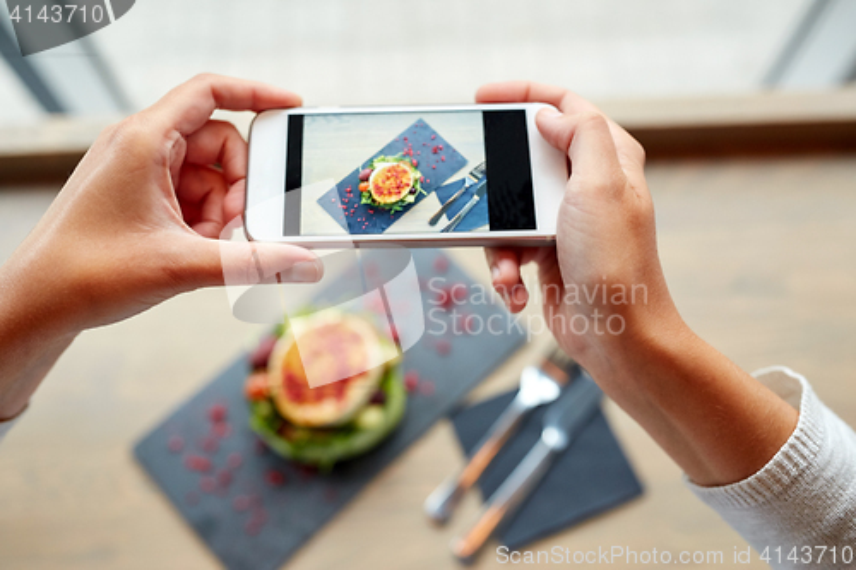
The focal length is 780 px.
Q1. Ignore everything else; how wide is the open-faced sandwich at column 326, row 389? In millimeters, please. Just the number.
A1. 118

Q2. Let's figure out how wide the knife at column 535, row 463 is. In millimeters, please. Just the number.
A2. 19

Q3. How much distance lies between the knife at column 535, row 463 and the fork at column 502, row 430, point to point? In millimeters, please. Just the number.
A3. 34

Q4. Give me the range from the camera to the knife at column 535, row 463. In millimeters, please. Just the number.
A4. 573

